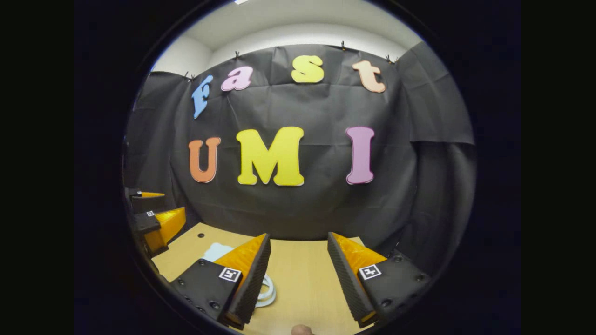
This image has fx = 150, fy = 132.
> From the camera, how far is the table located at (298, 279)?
0.448 m.
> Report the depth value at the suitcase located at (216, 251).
0.578 m.
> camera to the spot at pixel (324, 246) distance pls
0.697 m.
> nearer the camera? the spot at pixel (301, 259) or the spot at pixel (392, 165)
The spot at pixel (301, 259).
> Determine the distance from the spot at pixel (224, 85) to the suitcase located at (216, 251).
1.144 m.
